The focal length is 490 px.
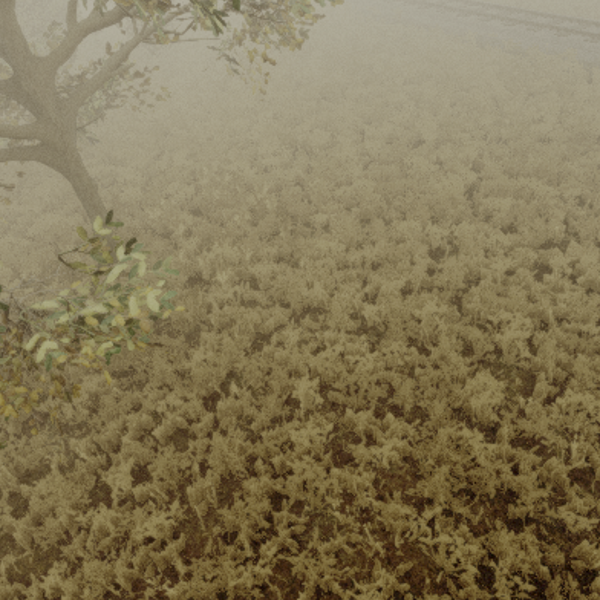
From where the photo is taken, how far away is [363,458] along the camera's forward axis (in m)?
6.72

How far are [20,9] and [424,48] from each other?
15263mm

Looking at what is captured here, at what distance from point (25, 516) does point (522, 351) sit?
734 centimetres

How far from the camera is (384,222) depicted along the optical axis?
36.1 feet

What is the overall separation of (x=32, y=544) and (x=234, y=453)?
2664 millimetres

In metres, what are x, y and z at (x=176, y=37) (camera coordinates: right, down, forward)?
(-1.75, -3.75, 6.56)

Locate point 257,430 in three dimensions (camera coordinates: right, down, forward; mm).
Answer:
(-599, 1856, 7631)

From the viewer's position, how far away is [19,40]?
7.15 m

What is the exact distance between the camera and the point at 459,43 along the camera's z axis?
18.0 m

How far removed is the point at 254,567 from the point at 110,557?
2021 mm

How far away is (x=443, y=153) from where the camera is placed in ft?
40.5

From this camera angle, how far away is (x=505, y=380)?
7.46 m

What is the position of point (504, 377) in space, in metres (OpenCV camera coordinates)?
(3.23, 1.16, 7.85)

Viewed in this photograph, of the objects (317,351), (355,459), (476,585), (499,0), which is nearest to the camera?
(476,585)

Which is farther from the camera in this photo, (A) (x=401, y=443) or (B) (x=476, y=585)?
(A) (x=401, y=443)

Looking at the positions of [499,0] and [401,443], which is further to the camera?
[499,0]

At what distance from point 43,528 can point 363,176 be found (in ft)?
30.9

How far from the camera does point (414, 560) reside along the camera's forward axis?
20.5 feet

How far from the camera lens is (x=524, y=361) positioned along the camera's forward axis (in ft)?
25.3

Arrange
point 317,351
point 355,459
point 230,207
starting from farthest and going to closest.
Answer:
point 230,207 > point 317,351 > point 355,459

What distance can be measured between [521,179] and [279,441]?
8.15 m

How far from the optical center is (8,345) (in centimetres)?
539

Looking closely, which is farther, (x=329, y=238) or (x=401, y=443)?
(x=329, y=238)
